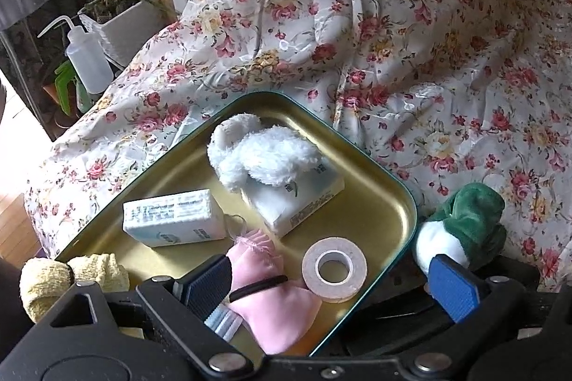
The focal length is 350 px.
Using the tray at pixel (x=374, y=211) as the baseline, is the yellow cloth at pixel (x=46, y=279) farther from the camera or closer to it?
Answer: Closer.
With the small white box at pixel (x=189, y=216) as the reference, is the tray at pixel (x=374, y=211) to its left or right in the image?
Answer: Right.
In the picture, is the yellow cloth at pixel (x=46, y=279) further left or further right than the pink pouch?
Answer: Left.
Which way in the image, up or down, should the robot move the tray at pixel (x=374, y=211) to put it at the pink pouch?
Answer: Down.
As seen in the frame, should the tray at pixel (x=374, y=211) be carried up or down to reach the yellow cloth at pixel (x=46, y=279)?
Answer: Down.
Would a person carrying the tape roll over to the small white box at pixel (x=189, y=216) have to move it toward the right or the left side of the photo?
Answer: Left.
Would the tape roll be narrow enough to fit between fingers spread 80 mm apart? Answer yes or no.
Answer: Yes.
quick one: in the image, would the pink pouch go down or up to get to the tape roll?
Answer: Up.
